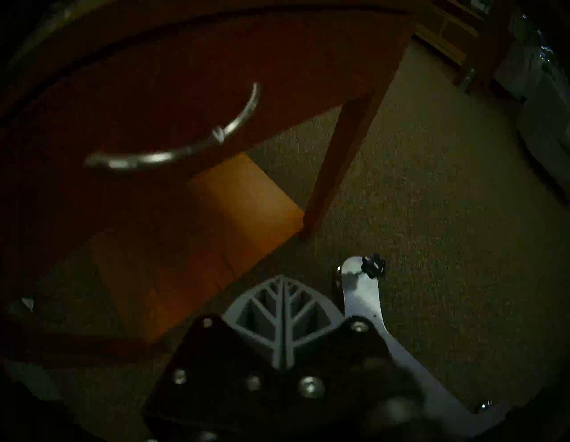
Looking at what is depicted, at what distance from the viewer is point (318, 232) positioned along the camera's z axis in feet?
2.325

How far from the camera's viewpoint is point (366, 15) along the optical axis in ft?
0.457

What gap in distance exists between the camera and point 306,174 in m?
0.825

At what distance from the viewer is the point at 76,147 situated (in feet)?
0.271

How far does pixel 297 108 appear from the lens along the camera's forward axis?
180 millimetres

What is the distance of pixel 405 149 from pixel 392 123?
19.2 centimetres

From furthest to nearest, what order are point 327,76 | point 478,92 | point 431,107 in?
point 478,92, point 431,107, point 327,76

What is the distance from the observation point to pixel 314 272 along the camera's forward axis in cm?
64.2

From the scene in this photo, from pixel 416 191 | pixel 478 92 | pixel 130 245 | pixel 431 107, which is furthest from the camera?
pixel 478 92

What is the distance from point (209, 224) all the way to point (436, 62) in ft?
8.426

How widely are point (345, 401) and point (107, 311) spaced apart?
722 mm

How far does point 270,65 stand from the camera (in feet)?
0.418

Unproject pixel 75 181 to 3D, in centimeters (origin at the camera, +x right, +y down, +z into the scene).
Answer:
(-10.8, -2.1, 9.3)

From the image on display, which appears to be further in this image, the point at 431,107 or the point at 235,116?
the point at 431,107

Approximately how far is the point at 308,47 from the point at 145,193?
5.83 inches

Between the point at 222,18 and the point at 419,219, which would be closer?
the point at 222,18

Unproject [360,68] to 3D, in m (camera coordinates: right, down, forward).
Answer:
(0.075, -0.150, 0.193)

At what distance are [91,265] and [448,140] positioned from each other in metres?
1.678

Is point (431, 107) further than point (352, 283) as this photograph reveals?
Yes

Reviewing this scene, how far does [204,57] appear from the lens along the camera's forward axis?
0.096 m

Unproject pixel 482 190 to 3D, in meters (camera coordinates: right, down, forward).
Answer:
(0.969, -0.156, 0.917)

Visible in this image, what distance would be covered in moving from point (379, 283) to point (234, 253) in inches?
17.65

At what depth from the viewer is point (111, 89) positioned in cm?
7.7
